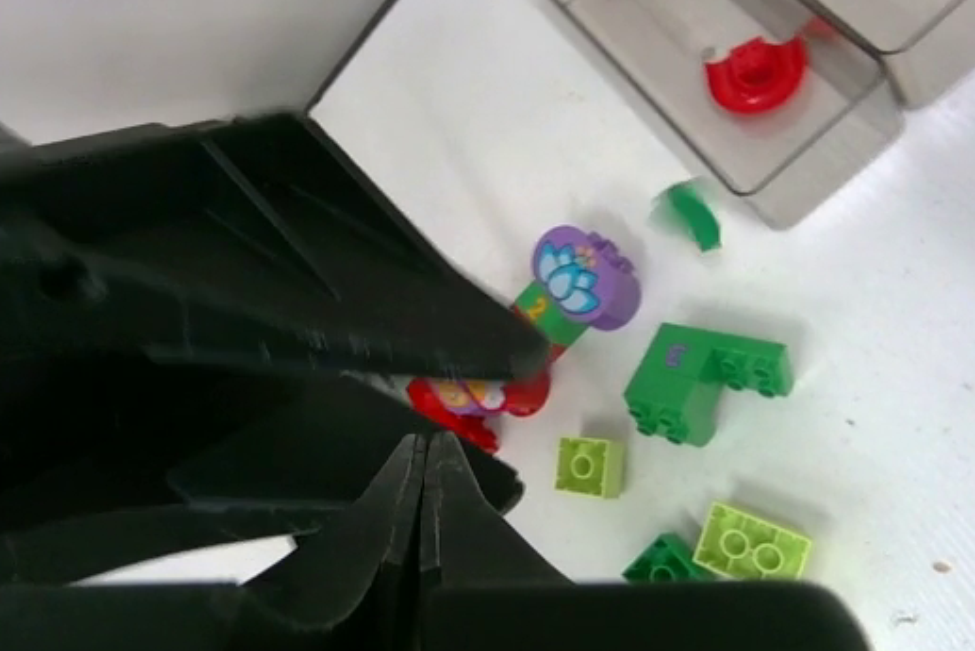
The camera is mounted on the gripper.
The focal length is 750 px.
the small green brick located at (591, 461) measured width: 35mm.
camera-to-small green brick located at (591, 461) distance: 402mm.
